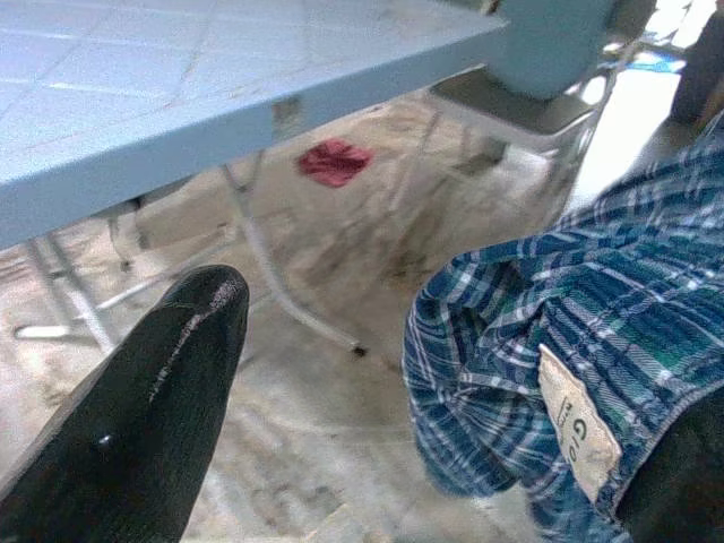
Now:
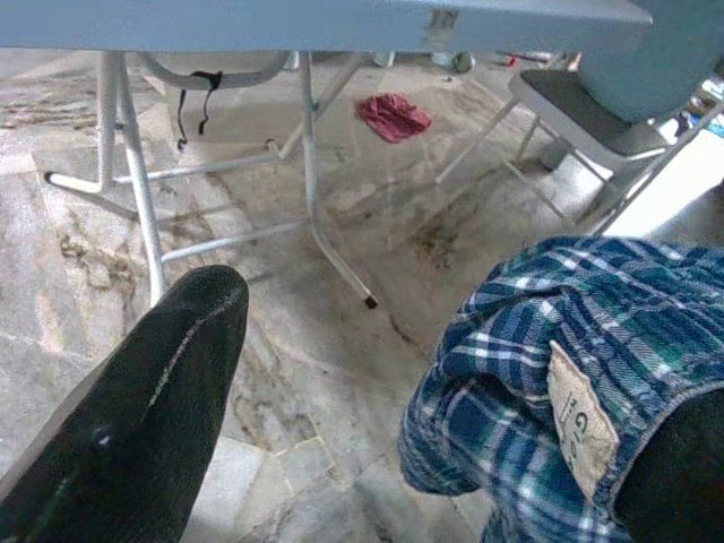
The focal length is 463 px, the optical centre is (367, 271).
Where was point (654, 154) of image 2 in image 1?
[580, 121]
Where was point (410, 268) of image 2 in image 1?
[389, 303]
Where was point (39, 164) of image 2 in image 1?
[7, 322]
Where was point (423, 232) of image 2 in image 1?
[392, 263]
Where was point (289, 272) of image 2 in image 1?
[272, 347]
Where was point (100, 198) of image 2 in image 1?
[71, 337]
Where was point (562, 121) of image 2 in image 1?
[481, 121]
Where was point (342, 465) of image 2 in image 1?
[375, 526]
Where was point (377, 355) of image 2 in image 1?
[380, 401]
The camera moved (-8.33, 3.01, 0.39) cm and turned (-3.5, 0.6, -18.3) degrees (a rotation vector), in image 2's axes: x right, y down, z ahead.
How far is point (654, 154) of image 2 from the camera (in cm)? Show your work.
In image 1: (580, 121)
Lens distortion: small
Without the rotation = (580, 121) rotated by (3.5, -0.6, 18.3) degrees = (619, 166)
Shift in x = 619 - 654 = -35 px
Pixels from centre = 619 - 367 = 252 px
Depth = (focal length · move right - pixels from centre · move ahead) / shift = (463 · (-8.33) - 252 · 0.39) / (-35) = (-3856.79 - 98.28) / (-35) = -3955.07 / (-35) = 113.0 cm
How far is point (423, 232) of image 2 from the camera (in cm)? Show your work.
In image 1: (392, 263)
Lens distortion: small
Without the rotation = (392, 263) rotated by (3.5, -0.6, 18.3) degrees = (393, 243)
Shift in x = 393 - 423 = -30 px
Pixels from centre = 393 - 367 = 26 px
Depth = (focal length · move right - pixels from centre · move ahead) / shift = (463 · (-8.33) - 26 · 0.39) / (-30) = (-3856.79 - 10.14) / (-30) = -3866.93 / (-30) = 128.9 cm
